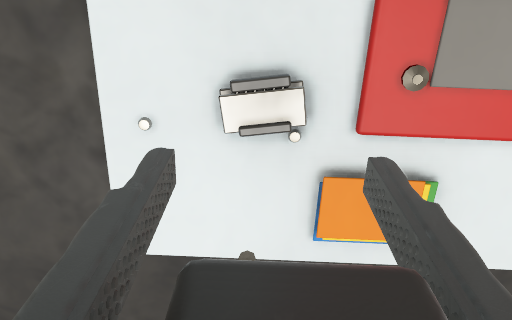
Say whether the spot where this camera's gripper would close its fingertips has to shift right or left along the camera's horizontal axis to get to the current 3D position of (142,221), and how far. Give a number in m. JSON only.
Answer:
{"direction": "left", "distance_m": 0.041}

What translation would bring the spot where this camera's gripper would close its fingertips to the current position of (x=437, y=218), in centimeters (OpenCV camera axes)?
(5.0, 1.4, -4.7)

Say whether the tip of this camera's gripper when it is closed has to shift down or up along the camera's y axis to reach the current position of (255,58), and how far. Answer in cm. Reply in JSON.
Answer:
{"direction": "up", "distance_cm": 6.8}

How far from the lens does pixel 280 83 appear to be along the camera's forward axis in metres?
0.242

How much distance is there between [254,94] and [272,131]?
26mm

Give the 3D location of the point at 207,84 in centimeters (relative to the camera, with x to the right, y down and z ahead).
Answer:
(-3.1, -4.9, 25.3)

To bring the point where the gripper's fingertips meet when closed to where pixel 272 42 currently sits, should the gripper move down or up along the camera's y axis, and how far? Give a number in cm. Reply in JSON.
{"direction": "up", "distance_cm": 7.7}

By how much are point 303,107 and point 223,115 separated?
5.1 cm

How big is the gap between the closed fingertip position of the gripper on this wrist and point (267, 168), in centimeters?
10.8

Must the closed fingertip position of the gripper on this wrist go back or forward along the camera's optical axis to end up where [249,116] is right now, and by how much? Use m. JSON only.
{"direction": "forward", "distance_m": 0.082}

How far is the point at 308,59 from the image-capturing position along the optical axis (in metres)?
0.245

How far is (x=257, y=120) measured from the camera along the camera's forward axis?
251 mm

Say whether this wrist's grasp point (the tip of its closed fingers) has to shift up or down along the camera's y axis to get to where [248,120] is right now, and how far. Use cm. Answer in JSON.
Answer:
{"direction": "up", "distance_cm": 3.0}

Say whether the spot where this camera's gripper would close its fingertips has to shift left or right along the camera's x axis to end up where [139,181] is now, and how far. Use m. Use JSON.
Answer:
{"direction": "left", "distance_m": 0.046}

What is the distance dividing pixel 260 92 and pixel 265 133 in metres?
0.026

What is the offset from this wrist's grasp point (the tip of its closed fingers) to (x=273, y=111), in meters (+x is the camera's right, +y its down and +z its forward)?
(0.005, -0.035, 0.080)

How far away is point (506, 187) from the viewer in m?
0.280

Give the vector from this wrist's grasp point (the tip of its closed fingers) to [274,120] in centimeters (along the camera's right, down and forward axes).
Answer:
(0.6, -3.0, 8.2)

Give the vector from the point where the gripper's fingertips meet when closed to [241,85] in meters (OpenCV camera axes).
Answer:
(-0.015, -0.050, 0.074)

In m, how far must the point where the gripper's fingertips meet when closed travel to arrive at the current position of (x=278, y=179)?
0.113
